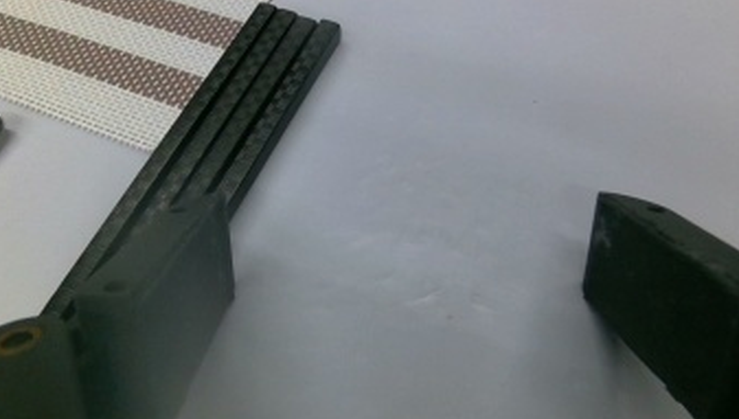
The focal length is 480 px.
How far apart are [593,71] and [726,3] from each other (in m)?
0.054

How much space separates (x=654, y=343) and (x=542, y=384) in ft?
0.089

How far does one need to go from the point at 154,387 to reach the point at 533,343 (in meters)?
0.071

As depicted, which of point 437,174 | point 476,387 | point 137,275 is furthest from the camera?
point 437,174

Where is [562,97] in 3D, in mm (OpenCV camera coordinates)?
(51, -30, 126)

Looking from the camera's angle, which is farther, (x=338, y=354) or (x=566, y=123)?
(x=566, y=123)

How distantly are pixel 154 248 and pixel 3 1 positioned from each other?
0.130 m

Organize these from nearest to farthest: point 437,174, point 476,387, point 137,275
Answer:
point 137,275
point 476,387
point 437,174

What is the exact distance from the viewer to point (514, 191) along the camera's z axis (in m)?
0.113

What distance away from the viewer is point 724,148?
11.9cm

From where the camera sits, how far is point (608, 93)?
0.126 m

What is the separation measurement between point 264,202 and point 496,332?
0.059 meters

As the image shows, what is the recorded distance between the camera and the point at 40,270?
0.104 m

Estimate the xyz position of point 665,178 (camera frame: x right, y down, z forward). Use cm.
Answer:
(7.1, -0.7, 11.5)

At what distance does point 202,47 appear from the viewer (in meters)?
0.133

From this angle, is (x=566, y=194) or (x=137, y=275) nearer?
(x=137, y=275)

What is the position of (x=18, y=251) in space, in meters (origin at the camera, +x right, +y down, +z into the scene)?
(-0.079, 0.009, 0.107)

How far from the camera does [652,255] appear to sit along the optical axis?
7.2 cm

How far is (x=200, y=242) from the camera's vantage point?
0.077 m

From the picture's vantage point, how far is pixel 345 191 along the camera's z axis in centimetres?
11.3

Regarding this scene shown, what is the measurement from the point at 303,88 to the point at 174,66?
0.039m

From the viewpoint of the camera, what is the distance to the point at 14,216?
0.362ft

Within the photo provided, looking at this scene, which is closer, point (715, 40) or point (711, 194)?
point (711, 194)
